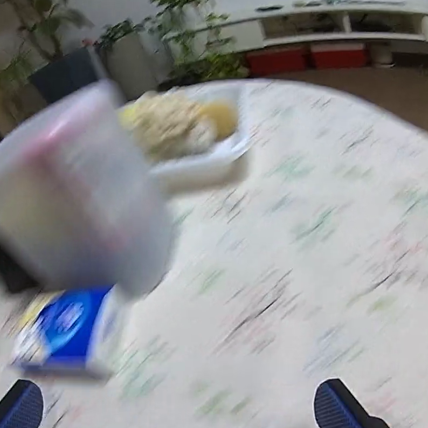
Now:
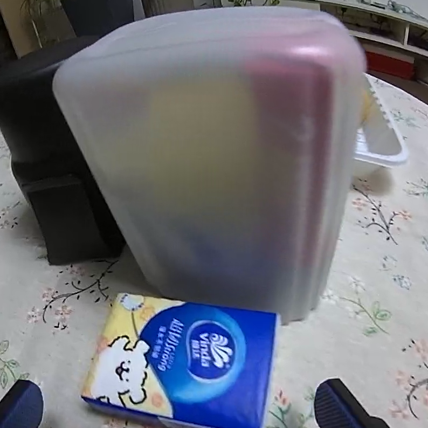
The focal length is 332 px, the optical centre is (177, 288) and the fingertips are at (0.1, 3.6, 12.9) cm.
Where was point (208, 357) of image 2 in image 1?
[65, 322]
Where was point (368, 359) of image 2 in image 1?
[197, 311]
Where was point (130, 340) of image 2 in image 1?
[29, 325]
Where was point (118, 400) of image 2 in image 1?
[22, 360]
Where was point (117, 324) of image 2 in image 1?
[26, 317]
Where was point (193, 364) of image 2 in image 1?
[57, 328]
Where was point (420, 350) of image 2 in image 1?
[248, 295]
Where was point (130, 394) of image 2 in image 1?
[25, 356]
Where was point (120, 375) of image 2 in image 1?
[22, 346]
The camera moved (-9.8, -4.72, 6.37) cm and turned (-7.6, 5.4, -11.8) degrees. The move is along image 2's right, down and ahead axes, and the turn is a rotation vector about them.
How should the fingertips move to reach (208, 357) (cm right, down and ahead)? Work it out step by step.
Same point in image 1: (65, 322)
Lens distortion: small
Without the rotation = (65, 322) rotated by (7.6, -5.4, 11.8) degrees = (29, 251)
Disparity in x = 29 - 208 = -179 px
Pixels from centre = 29 - 177 = -148 px
Depth = (focal length * move right - pixels from centre * move ahead) / disparity = (332 * (-9.8) - (-148) * 6.37) / (-179) = (-3253.6 - (-942.76)) / (-179) = -2310.84 / (-179) = 12.9 cm
Right of the camera = (x - centre x) * depth / focal length = (208 - 177) * 12.9 / 332 = 1.2 cm
Down from the camera = (y - centre y) * depth / focal length = (357 - 288) * 12.9 / 332 = 2.7 cm
From the fingertips = (right, down, depth) - fingertips = (1.2, 2.7, 12.9) - (0.1, 3.6, 12.9) = (1.1, -0.9, 0.0) cm
Would the fingertips close on that exact spot? yes
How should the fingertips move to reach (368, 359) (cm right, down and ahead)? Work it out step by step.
Same point in image 1: (197, 311)
Lens distortion: too large to triangulate
Estimated depth: about 13.8 cm
Right of the camera: about 9.2 cm
Down from the camera: about 3.5 cm
From the fingertips = (right, down, depth) - fingertips = (9.2, 3.5, 13.8) - (0.1, 3.6, 12.9) = (9.1, -0.1, 0.9) cm
Would the fingertips close on that exact spot? no
